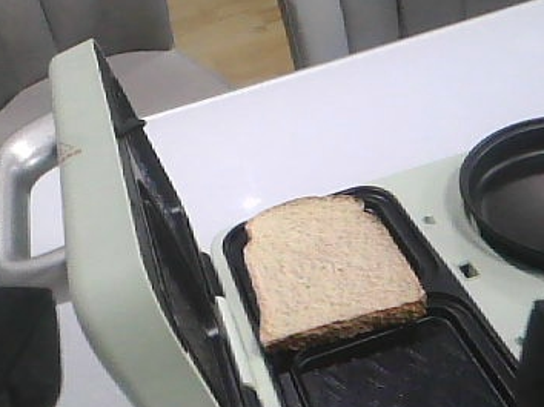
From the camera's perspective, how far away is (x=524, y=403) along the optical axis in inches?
4.09

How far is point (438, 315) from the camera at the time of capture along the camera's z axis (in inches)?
18.81

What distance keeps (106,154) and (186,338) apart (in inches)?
3.69

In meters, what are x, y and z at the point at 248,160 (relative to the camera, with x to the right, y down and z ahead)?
(-0.024, -0.043, 0.742)

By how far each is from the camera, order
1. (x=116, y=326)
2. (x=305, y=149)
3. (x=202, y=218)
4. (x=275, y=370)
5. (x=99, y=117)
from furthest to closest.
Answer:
(x=305, y=149) → (x=202, y=218) → (x=275, y=370) → (x=99, y=117) → (x=116, y=326)

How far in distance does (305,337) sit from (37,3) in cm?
132.1

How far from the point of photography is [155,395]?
0.951 ft

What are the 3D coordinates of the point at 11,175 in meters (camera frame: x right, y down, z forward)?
(-0.130, -0.014, 0.379)

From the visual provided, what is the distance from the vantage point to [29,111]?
5.001 ft

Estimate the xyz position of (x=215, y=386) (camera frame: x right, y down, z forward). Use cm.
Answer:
(-2.3, 7.6, 31.9)

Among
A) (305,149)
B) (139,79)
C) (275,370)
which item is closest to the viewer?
(275,370)

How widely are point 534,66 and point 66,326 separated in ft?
1.77

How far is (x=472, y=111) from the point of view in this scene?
750 millimetres

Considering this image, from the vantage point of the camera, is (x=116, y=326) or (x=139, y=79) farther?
(x=139, y=79)

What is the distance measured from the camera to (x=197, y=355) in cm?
30.4

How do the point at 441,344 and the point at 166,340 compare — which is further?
the point at 441,344

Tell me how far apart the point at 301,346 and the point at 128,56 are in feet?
4.27

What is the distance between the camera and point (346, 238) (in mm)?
525

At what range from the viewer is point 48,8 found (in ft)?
5.21

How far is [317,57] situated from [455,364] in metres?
0.89

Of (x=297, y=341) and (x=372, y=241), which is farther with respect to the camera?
(x=372, y=241)

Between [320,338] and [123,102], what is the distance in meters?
0.18

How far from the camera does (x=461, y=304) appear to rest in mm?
478
